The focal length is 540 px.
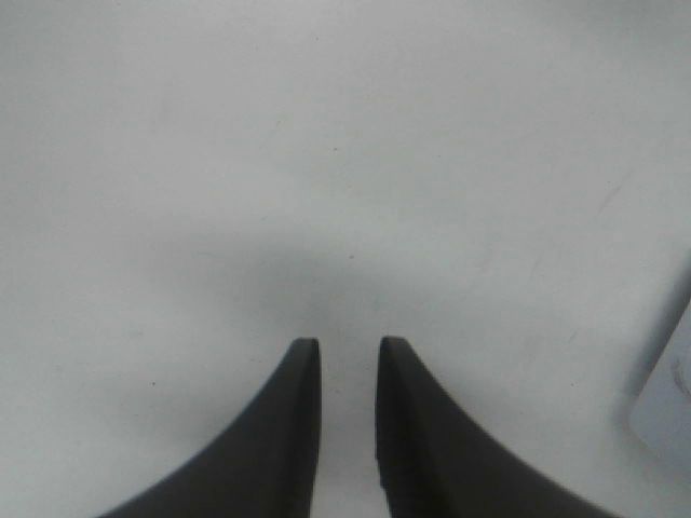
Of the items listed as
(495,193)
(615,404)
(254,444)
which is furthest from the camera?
(615,404)

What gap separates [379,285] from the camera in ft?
0.78

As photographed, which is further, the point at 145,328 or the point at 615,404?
the point at 615,404

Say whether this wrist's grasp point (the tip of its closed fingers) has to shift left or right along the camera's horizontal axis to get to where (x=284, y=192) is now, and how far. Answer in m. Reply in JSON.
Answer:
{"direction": "left", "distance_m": 0.026}

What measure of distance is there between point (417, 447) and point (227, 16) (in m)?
0.18

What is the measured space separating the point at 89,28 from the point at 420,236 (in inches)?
6.00

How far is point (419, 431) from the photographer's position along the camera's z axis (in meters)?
0.08

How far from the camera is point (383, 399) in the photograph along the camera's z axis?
4.13 inches

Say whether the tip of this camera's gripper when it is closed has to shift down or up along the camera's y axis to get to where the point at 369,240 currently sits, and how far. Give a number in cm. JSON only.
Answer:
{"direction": "up", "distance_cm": 3.0}

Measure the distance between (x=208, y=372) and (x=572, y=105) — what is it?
19.4 cm

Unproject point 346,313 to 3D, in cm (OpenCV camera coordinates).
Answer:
(0.0, 3.3, 23.9)

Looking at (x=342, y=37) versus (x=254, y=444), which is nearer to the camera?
(x=254, y=444)

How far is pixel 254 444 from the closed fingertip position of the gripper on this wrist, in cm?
4.6

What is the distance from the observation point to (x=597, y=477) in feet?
0.92

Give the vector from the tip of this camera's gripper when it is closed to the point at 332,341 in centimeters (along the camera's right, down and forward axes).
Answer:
(-0.6, 1.5, 12.1)

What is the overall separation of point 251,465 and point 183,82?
17.2 centimetres

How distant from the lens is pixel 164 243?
0.728 ft

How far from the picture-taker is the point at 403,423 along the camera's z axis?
8.7 cm

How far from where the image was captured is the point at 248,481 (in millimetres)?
66

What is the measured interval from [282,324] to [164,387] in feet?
0.19

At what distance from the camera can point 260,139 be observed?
21.7 cm

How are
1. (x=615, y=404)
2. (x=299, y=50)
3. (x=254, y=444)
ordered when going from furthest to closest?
(x=615, y=404) > (x=299, y=50) > (x=254, y=444)

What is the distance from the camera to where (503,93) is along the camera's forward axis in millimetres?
224

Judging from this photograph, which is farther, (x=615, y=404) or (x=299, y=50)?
(x=615, y=404)

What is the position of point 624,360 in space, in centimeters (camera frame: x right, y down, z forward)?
(13.5, 6.0, 26.4)

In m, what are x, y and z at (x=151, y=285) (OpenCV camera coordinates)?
(-0.081, 0.020, 0.225)
